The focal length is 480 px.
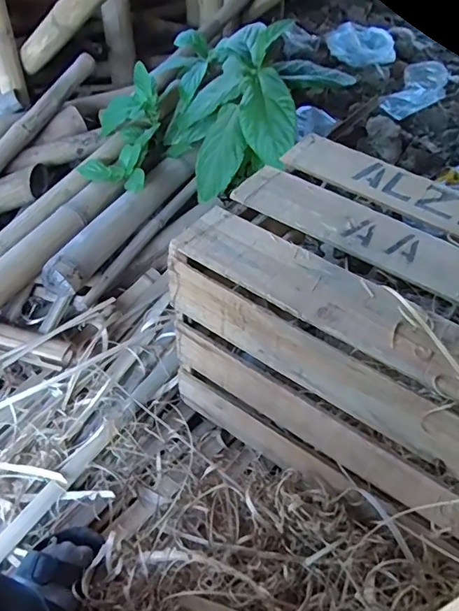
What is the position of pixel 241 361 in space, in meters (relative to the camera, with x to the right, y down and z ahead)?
(0.016, 0.075, 0.655)

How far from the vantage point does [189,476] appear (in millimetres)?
748

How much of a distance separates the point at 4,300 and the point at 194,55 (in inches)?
30.30

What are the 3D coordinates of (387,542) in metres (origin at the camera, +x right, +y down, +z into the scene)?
(0.210, 0.315, 0.641)

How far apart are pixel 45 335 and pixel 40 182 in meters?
0.437

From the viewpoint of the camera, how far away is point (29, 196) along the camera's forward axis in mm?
1086

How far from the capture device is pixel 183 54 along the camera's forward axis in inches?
47.64

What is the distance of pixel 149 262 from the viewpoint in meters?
1.084

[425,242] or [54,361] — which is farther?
[54,361]

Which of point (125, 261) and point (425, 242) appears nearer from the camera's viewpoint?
point (425, 242)

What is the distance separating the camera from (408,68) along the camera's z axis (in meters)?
1.653

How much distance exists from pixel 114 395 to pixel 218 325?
0.313 meters

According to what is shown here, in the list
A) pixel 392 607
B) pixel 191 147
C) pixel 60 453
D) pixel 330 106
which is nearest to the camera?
pixel 392 607

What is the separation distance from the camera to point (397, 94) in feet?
5.146

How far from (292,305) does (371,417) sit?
15.2 centimetres

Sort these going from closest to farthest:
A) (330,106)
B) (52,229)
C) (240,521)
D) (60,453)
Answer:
(240,521) < (60,453) < (52,229) < (330,106)

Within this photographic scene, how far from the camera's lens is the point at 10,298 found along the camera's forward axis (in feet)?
3.045

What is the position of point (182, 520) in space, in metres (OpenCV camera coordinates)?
(-0.069, 0.316, 0.711)

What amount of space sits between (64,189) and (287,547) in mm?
824

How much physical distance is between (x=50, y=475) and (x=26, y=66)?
0.969 metres

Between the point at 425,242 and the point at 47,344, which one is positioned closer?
the point at 425,242

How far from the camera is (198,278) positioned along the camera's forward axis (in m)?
0.596

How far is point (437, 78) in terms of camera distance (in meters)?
1.632
